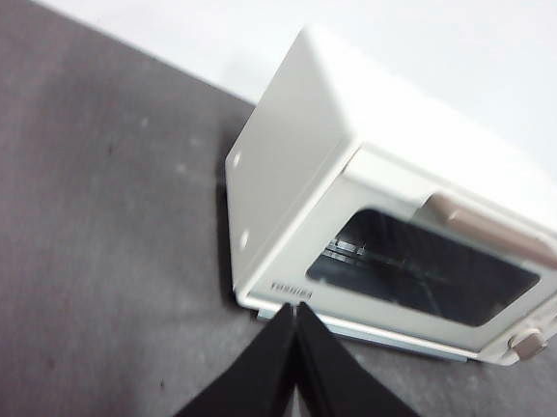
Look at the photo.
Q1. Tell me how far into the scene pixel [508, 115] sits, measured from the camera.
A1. Around 81.4 centimetres

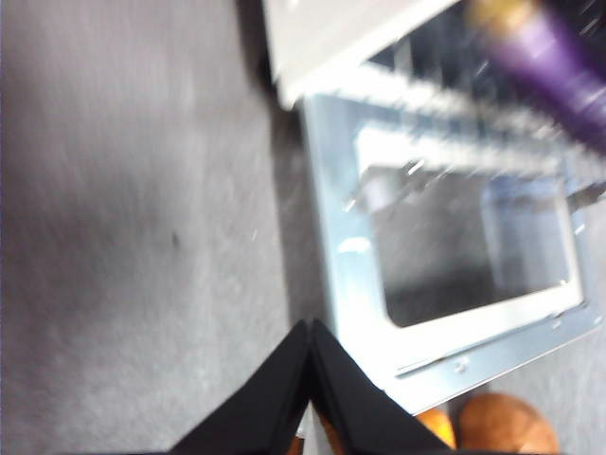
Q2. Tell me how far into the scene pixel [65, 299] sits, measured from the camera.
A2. Around 16.6 centimetres

